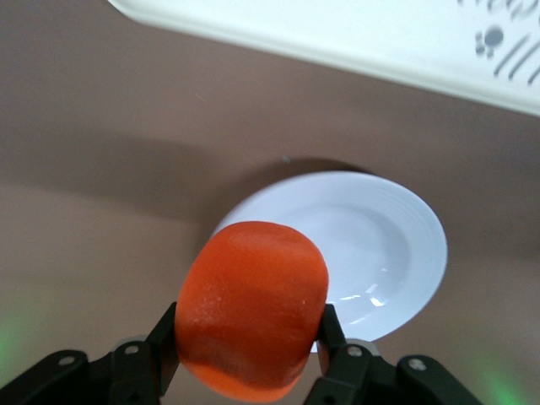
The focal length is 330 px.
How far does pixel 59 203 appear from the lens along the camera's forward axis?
0.928ft

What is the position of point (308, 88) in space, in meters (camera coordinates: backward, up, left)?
(-0.239, 0.086, -0.026)

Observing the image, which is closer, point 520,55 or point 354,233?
point 520,55

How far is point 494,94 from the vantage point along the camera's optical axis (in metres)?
0.244

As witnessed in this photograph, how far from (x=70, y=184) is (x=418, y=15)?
294 millimetres

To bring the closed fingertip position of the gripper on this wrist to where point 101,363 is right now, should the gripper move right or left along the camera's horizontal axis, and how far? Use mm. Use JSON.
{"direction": "left", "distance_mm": 49}

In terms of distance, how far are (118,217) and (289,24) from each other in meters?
0.213

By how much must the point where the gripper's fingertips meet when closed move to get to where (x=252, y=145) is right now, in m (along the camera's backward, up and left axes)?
(-0.097, 0.111, 0.006)

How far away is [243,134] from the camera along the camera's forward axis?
0.841 feet

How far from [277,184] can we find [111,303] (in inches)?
9.06

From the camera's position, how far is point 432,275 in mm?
298

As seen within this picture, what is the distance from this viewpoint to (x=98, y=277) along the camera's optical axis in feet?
1.074

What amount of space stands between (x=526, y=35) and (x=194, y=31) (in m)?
0.226

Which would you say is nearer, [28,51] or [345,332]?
[28,51]

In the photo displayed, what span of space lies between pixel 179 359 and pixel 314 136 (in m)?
0.186

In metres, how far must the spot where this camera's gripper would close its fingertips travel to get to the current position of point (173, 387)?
0.330

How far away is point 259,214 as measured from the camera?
273 mm

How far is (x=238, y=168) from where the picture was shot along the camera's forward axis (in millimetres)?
271

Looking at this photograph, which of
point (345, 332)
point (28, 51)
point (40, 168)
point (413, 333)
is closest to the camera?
point (28, 51)

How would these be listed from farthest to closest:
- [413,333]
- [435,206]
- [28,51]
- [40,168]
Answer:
[413,333], [435,206], [40,168], [28,51]

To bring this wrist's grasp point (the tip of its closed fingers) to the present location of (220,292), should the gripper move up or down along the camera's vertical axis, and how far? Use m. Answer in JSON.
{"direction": "up", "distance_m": 0.028}

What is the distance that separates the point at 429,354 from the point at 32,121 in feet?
1.575

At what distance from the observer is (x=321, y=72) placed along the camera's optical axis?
0.767 feet

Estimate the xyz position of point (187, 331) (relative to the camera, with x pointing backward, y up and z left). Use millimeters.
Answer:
(-127, -49, 33)

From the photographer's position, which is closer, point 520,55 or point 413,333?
point 520,55

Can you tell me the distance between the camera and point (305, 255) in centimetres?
14.4

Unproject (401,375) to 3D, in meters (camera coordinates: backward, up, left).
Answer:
(-0.104, -0.054, -0.041)
